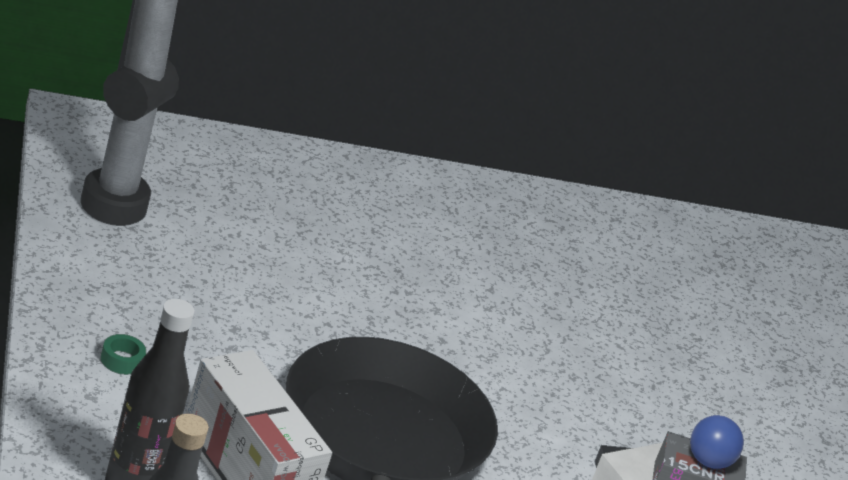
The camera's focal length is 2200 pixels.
Tell me the distance between the camera and point column 249, row 447.
Answer:
That's 7.3 feet.
please estimate depth for the pan at column 392, row 410
Answer:
Its depth is about 8.1 feet.
Judging from the image, how far is the bottle at column 153, row 399 from the pan at column 392, row 410?
Answer:
Best guess: 1.3 feet.
If I'm looking through this camera, how far away is the box at column 253, row 423?
Answer:
It's 7.3 feet away.
hey which is further back, the bottle at column 153, row 399 or point column 795, row 404
Answer:
Looks like point column 795, row 404.
distance camera point column 481, row 424
Answer:
I'd say 8.0 feet.
nearer the camera? point column 30, row 444 or point column 201, row 41
Answer:
Point column 30, row 444, I think.
From point column 795, row 404, how far is the box at column 253, row 423?
Answer:
approx 2.6 feet
